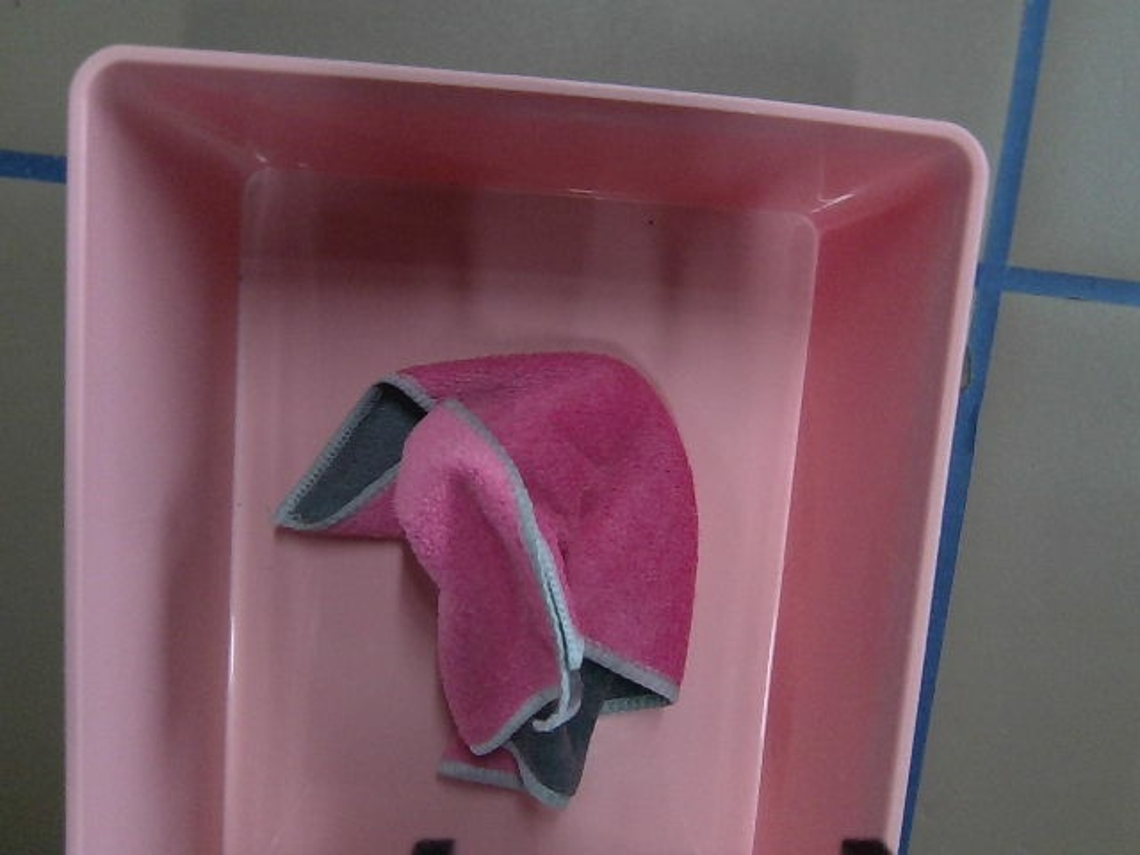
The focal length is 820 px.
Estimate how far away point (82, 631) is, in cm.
23.1
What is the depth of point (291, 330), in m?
0.320
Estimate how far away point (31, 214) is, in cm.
30.9
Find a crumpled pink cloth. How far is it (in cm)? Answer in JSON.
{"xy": [553, 553], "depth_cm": 25.9}
